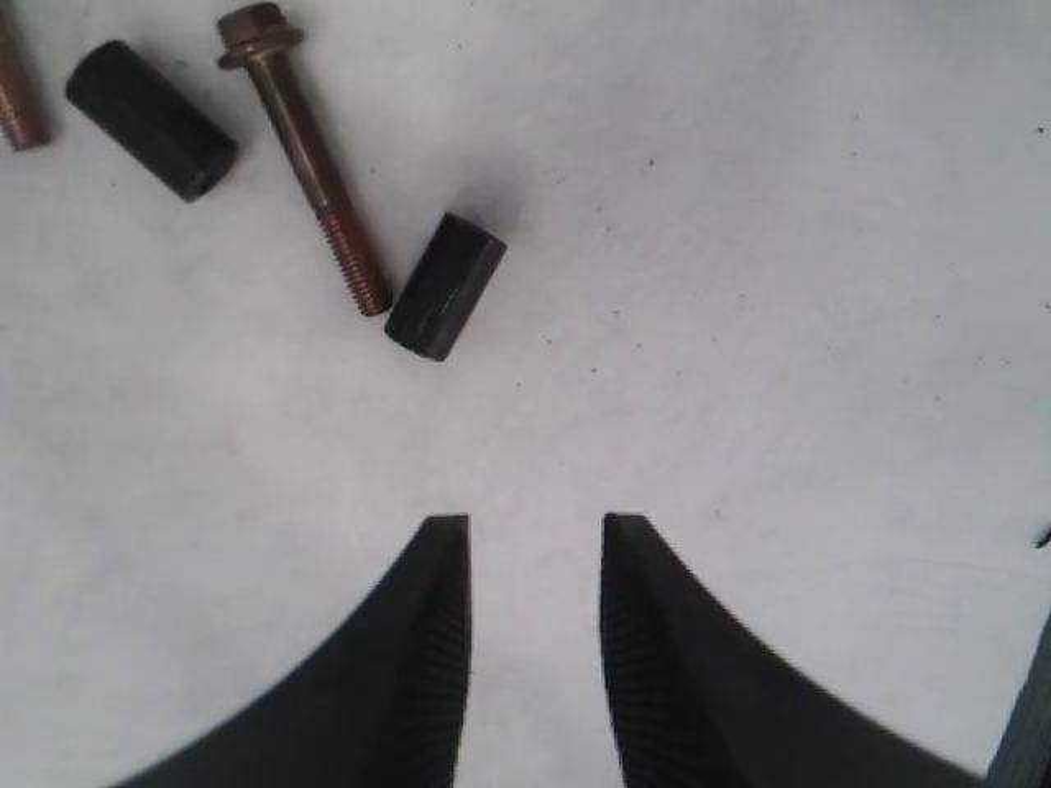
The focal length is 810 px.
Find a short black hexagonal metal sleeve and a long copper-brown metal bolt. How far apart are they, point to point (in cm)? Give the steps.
Short black hexagonal metal sleeve: at (447, 289), depth ≈ 19.7 cm
Long copper-brown metal bolt: at (302, 155), depth ≈ 19.0 cm
Offset in the image plane ≈ 4.5 cm
Depth offset = 19.7 - 19.0 = 0.7 cm
Distance = √(offset in the image plane² + depth offset²) = √(4.5² + 0.7²) = 4.6 cm
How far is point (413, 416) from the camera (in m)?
0.217
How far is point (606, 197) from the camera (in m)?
0.211
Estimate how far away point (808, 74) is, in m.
0.212
